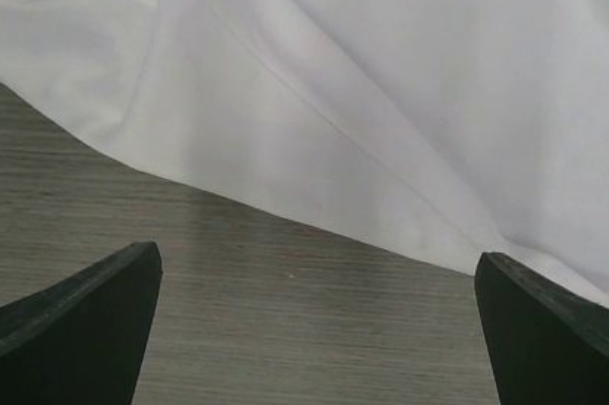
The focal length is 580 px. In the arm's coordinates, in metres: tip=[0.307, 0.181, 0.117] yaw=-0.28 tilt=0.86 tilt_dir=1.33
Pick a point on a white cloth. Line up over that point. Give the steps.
White cloth: at (438, 53)
Where the gripper would land: (330, 233)
Gap right in the image ~ 0.044 m
Gap up in the image ~ 0.077 m
Image right, in the arm's axes = (cos(yaw), sin(yaw)) = (cos(-0.28), sin(-0.28)) = (0.961, -0.276)
Image up, in the arm's axes = (-sin(yaw), cos(yaw)) = (0.276, 0.961)
Move = gap right * image right + gap up * image up = 0.044 * (0.961, -0.276) + 0.077 * (0.276, 0.961) = (0.064, 0.062) m
Target = tip + move = (0.307, 0.181) + (0.064, 0.062) = (0.371, 0.243) m
Length of the move = sqrt(0.064**2 + 0.062**2) = 0.089 m
Lined up already (within 0.02 m)? 0.089 >= 0.02, so no
